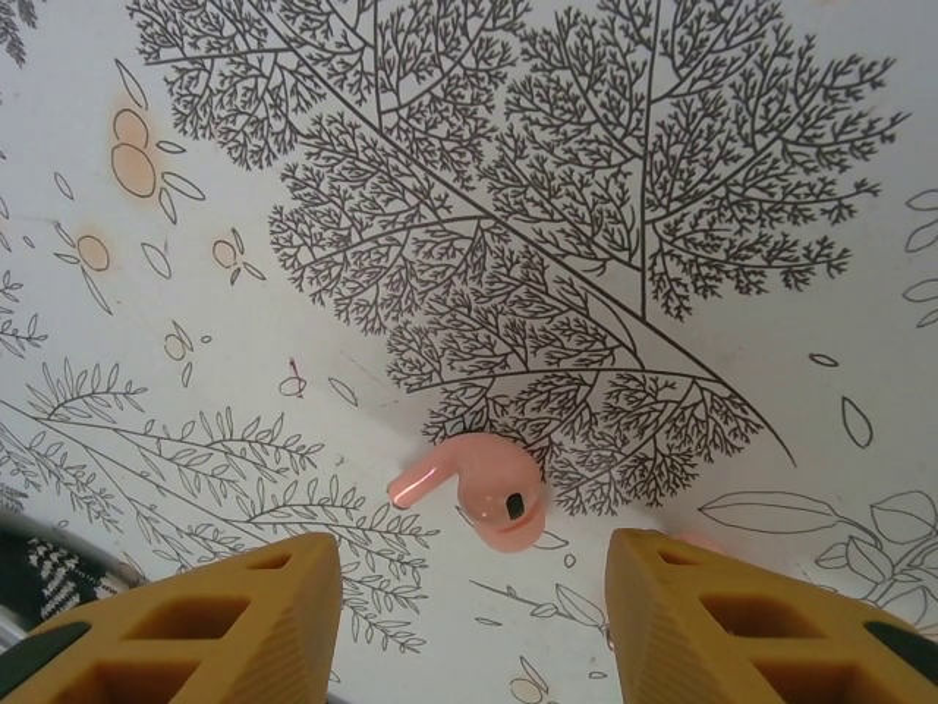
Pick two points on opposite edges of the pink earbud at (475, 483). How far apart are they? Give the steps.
Actual size ≈ 2.6 cm
Edges: (420, 460), (544, 513)
Size in pixels = √((544 − 420)² + (513 − 460)²) = 135 px
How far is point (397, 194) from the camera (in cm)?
9.6
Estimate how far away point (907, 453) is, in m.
0.085
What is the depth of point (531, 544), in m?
0.106
